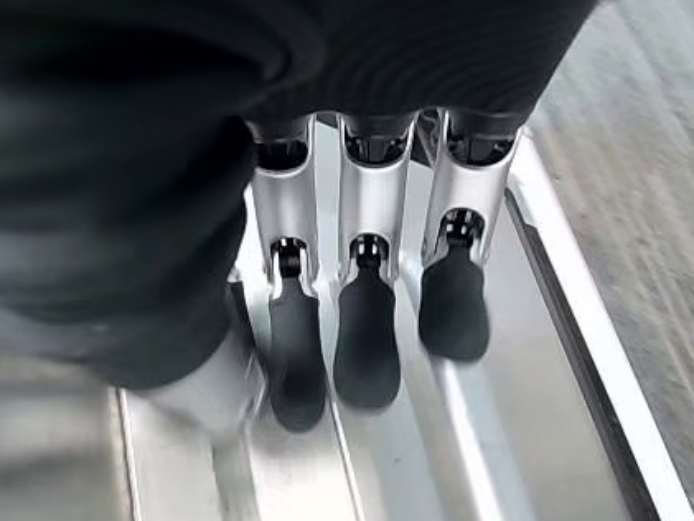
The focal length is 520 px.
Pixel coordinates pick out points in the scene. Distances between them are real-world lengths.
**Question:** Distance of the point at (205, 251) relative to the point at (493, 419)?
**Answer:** I get 12.6 centimetres.

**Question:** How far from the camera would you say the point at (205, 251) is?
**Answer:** Roughly 6.1 centimetres from the viewpoint.

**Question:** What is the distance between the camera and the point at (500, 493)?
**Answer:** The depth is 14.6 centimetres.

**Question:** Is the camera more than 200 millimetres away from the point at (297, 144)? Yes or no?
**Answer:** no

